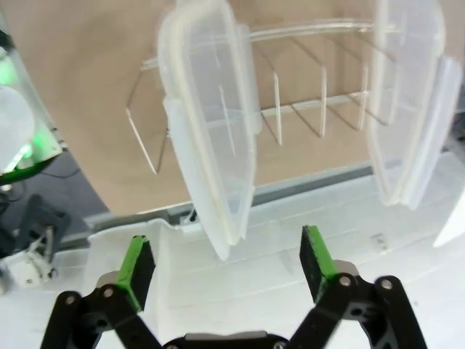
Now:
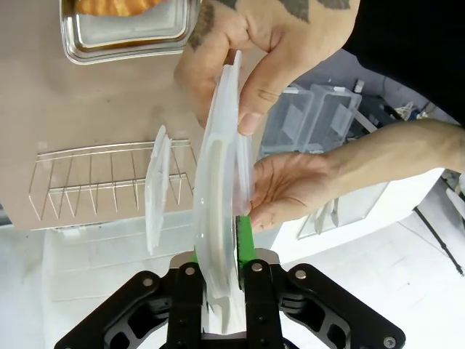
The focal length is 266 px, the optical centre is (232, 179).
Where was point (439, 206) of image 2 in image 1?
out of view
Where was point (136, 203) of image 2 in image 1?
[319, 147]
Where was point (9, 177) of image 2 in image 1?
[92, 118]
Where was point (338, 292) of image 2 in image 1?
on the gripper
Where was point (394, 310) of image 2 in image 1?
out of view
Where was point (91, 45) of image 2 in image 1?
out of view
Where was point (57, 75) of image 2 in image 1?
out of view
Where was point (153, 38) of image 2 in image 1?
out of view
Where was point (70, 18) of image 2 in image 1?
out of view
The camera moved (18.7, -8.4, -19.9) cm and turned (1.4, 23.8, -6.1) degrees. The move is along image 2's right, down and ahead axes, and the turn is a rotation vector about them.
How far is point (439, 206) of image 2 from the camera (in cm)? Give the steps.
In image 1: out of view, so can't triangulate
Estimated depth: about 221.7 cm
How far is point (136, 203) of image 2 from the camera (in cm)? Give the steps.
In image 1: (319, 147)
Lens distortion: too large to triangulate
Estimated depth: about 56.5 cm
